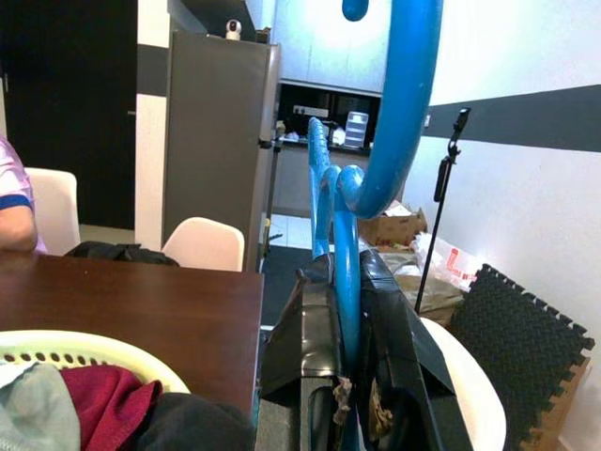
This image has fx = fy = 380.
From the camera, how far is the spot at x=122, y=428?
a. 0.33 m
b. 0.21 m
=> b
From the camera, how far is the spot at x=528, y=427?
a. 2.09 m
b. 0.53 m
c. 1.05 m
d. 0.27 m
=> c
From the camera, how far is the spot at x=377, y=410?
a. 0.06 m
b. 0.10 m
=> a
From the camera, how far is the spot at x=117, y=395?
a. 0.37 m
b. 0.23 m
=> b
From the camera, how far is the spot at x=356, y=258?
a. 0.05 m
b. 0.15 m
c. 0.03 m
d. 0.09 m
=> d
From the camera, how far is the spot at x=492, y=297?
a. 1.33 m
b. 2.59 m
=> a
